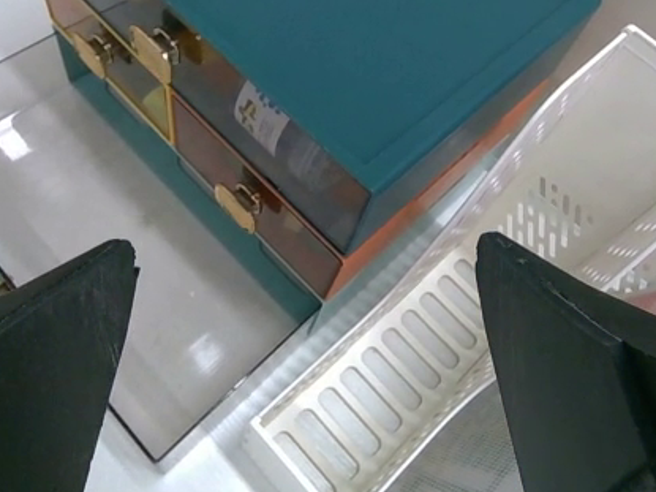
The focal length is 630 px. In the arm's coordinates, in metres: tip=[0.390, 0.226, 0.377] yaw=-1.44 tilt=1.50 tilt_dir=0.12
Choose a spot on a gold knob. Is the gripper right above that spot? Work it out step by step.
Gold knob: pixel (241, 203)
Where the gripper would land: (230, 488)
Offset right in the image ≈ -0.012 m
Offset up in the image ≈ 0.144 m
Image right, in the arm's axes = (cos(yaw), sin(yaw)) = (cos(-1.44), sin(-1.44)) = (0.130, -0.991)
Image up, in the arm's axes = (-sin(yaw), cos(yaw)) = (0.991, 0.130)
Move = offset right × image right + offset up × image up = -0.012 × (0.130, -0.991) + 0.144 × (0.991, 0.130) = (0.141, 0.031) m
New position = tip + move = (0.390, 0.226) + (0.141, 0.031) = (0.531, 0.257) m
Length of the move = √(0.141² + 0.031²) = 0.144 m
Lined up (within 0.02 m)? 0.144 ≥ 0.02, so no
